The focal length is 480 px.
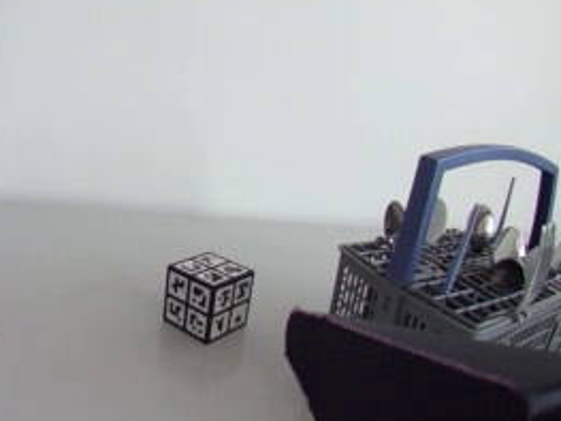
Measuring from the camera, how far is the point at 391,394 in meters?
0.080

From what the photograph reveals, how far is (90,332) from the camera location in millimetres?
413

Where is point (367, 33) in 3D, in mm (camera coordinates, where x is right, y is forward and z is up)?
(162, 783, 294)

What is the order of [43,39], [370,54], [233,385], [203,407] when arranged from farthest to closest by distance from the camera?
[370,54]
[43,39]
[233,385]
[203,407]

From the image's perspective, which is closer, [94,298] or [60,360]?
[60,360]

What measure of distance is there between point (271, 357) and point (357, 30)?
572 millimetres

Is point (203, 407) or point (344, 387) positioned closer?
point (344, 387)

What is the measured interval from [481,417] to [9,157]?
819 mm

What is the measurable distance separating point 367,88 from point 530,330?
558mm

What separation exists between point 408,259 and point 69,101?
0.613m

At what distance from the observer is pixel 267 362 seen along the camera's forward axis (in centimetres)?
42.3

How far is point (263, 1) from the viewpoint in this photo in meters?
0.732

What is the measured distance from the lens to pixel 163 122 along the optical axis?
755mm

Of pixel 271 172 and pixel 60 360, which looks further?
pixel 271 172

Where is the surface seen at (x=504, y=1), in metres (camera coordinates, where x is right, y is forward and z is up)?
(0.468, 0.819, 0.388)

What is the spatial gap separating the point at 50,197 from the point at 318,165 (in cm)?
46.4

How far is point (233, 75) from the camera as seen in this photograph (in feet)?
2.483

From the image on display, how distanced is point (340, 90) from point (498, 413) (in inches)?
30.79

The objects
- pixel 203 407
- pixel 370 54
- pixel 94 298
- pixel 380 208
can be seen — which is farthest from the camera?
pixel 380 208

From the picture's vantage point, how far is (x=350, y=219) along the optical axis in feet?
2.869

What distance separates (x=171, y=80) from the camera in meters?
0.737

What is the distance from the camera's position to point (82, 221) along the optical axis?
691mm

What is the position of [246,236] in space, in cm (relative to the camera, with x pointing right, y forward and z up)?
(-5.1, 73.4, -3.9)
